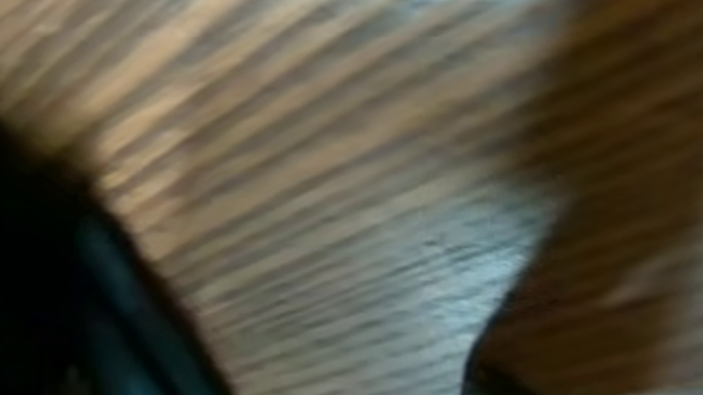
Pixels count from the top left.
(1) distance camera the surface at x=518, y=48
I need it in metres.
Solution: 0.074 m
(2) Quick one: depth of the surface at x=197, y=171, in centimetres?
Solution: 9.1 cm
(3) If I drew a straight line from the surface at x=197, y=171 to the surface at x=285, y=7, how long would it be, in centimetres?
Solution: 2.7 cm
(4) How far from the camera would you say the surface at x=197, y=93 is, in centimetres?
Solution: 8.5 cm
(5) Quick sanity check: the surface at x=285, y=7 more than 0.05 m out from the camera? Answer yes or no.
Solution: yes
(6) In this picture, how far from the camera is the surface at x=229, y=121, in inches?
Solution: 3.4 in
